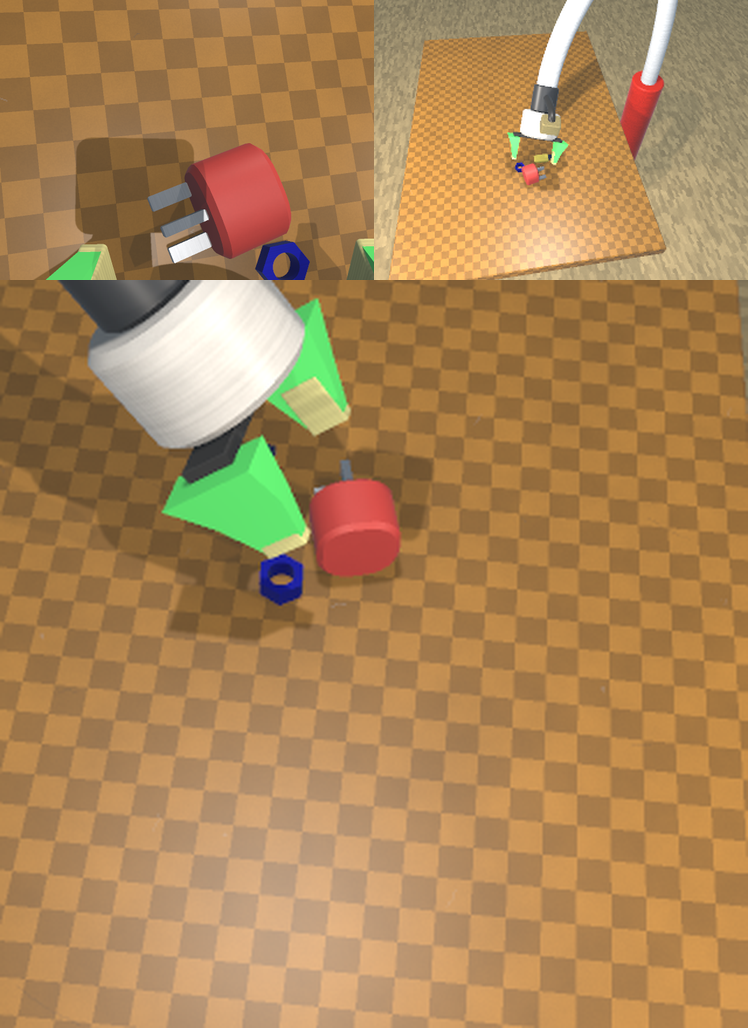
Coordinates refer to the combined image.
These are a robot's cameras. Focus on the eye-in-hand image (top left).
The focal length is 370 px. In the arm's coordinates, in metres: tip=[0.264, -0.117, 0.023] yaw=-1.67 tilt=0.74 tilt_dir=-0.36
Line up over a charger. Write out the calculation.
Charger: pixel (228, 204)
Going straight down, the gripper lands at: (208, 251)
Error right in the picture ≈ 0.000 m
Error up in the picture ≈ 0.019 m
Picture right, in the arm's axes = (cos(yaw), sin(yaw)) = (cos(-1.67), sin(-1.67)) = (-0.099, -0.995)
Picture up, in the arm's axes = (-sin(yaw), cos(yaw)) = (0.995, -0.099)
Move = error right * picture right + error up * picture up = 0.000 * (-0.099, -0.995) + 0.019 * (0.995, -0.099) = (0.019, -0.002) m
Goal = tip + move = (0.264, -0.117) + (0.019, -0.002) = (0.283, -0.119) m
Length of the move = sqrt(0.019^2 + (-0.002)^2) = 0.019 m
Lined up before the move (within 0.02 m)? 0.019 < 0.02, so yes
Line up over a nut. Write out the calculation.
Nut: pixel (293, 271)
Going straight down, the gripper lands at: (208, 251)
Error right in the picture ≈ 0.037 m
Error up in the picture ≈ -0.010 m
Picture right, in the arm's axes = (cos(yaw), sin(yaw)) = (cos(-1.67), sin(-1.67)) = (-0.099, -0.995)
Picture up, in the arm's axes = (-sin(yaw), cos(yaw)) = (0.995, -0.099)
Move = error right * picture right + error up * picture up = 0.037 * (-0.099, -0.995) + (-0.010) * (0.995, -0.099) = (-0.014, -0.036) m
Goal = tip + move = (0.264, -0.117) + (-0.014, -0.036) = (0.250, -0.153) m
Length of the move = sqrt((-0.014)^2 + (-0.036)^2) = 0.039 m
Lined up before the move (within 0.02 m)? 0.039 >= 0.02, so no
